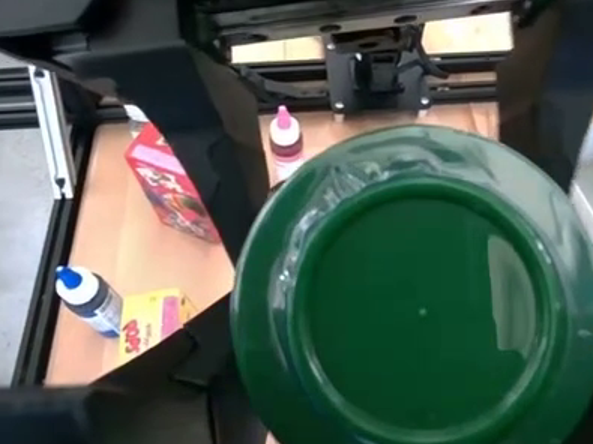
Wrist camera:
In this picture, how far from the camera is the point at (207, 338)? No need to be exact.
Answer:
around 7 cm
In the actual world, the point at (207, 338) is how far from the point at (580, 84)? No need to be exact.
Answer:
around 10 cm
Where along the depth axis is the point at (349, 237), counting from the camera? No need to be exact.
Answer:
around 6 cm
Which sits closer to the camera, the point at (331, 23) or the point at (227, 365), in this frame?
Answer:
the point at (227, 365)
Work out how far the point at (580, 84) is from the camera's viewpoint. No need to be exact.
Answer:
around 11 cm
